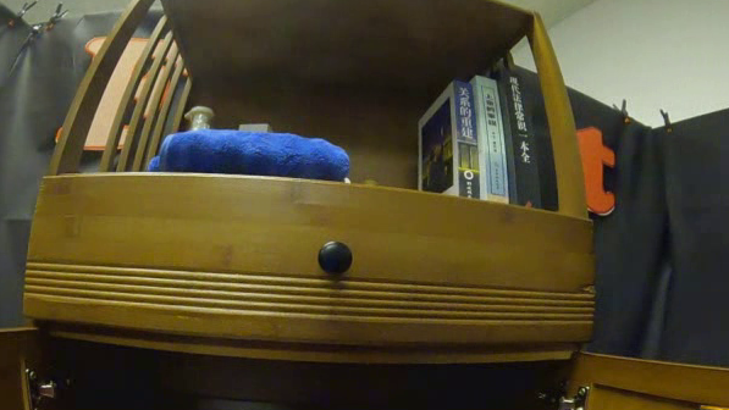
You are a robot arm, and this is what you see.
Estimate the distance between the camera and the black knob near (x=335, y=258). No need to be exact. 252 mm.
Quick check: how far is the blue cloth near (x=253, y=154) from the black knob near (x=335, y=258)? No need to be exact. 115 mm.
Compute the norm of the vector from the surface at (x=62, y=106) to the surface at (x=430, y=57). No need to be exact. 693 mm.
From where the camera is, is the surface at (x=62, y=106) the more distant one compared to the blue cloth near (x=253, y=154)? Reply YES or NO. YES.
